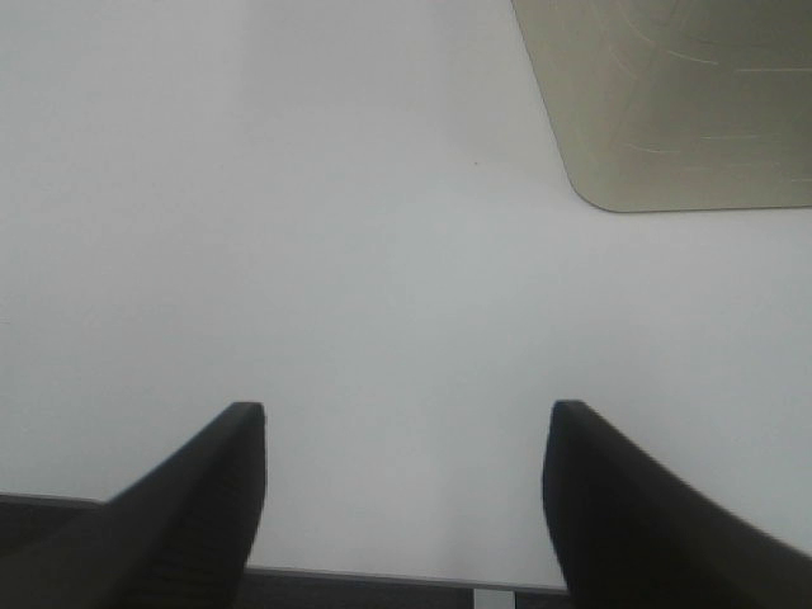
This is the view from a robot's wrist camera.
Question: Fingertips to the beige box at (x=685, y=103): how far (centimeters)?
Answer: ~29.9 centimeters

